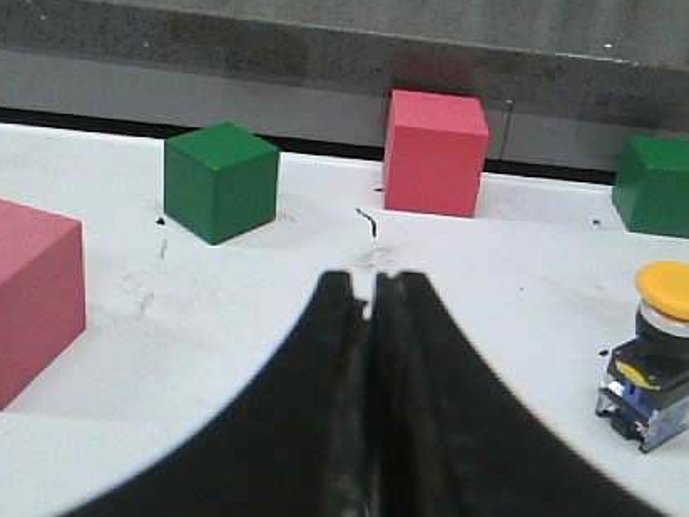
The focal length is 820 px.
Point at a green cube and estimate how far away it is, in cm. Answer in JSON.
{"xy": [219, 164], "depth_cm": 44.9}
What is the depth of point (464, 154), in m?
0.506
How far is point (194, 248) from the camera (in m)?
0.458
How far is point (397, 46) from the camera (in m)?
0.551
